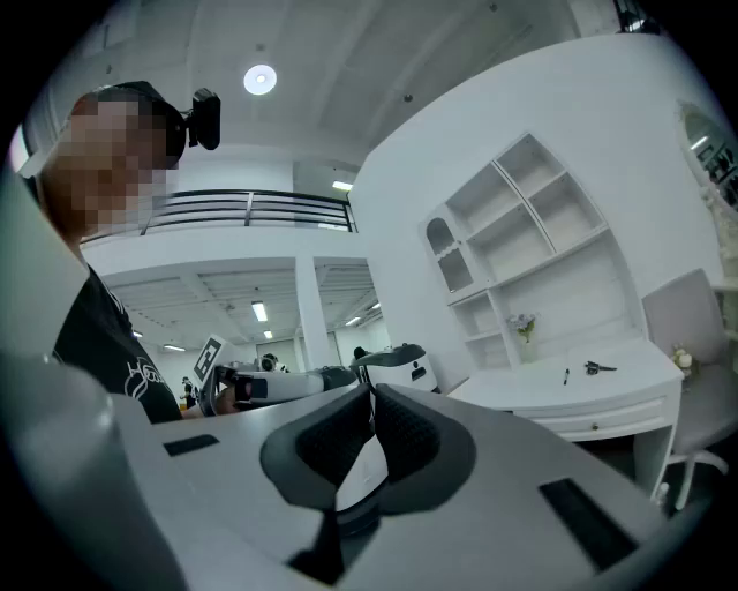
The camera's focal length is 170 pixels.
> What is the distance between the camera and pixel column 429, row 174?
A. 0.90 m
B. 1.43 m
B
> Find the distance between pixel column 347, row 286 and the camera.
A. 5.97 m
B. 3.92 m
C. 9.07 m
B
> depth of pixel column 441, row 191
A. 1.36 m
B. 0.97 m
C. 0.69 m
A
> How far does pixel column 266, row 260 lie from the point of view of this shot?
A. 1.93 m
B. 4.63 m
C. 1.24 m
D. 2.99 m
A
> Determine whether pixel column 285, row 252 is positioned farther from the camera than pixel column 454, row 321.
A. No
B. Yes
B
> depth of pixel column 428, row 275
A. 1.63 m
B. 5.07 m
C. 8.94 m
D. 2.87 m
A
